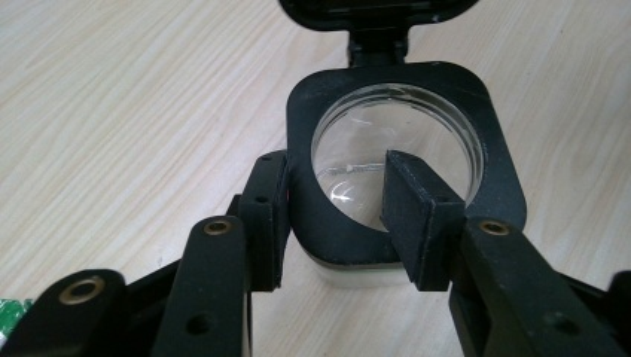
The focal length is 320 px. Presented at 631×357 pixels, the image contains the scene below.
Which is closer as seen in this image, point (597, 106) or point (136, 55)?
point (597, 106)

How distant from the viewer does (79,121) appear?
22.5 cm

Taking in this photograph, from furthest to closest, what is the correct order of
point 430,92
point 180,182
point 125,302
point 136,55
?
point 136,55 > point 180,182 > point 430,92 > point 125,302

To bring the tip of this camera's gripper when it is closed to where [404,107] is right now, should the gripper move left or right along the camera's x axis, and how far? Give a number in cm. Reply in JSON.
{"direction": "right", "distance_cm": 2.5}

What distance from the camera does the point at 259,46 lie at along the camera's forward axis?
0.244 metres

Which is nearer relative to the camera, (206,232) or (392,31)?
(206,232)

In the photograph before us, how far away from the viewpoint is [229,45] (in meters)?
0.246

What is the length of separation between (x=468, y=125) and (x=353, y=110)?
0.041 metres

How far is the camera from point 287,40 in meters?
0.245

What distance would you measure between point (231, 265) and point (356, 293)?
0.123 m

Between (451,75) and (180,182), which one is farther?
(180,182)

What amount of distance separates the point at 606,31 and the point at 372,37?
0.721 ft

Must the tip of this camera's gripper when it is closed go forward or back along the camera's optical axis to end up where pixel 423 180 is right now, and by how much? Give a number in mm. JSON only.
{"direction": "back", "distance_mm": 28}

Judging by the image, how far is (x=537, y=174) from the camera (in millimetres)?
190

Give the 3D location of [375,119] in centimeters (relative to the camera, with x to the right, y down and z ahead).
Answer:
(2.3, -2.3, 12.6)

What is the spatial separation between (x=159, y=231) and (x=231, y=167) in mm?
56

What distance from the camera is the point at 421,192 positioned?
78mm

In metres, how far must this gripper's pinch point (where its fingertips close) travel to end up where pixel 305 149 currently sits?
0.018

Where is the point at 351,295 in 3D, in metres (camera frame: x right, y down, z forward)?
(0.019, 0.061, 0.169)

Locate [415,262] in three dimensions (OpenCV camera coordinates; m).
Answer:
(0.025, 0.021, 0.080)

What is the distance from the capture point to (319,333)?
0.162 meters

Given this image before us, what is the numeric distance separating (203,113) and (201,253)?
177 mm

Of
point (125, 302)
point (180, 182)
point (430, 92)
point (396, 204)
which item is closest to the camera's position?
point (125, 302)

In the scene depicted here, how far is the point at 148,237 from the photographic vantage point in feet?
0.618

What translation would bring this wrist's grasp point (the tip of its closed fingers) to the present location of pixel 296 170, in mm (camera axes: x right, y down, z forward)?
(-16, -5, -6)

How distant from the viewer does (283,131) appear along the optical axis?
21.2cm

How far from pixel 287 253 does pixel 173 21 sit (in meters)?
0.213
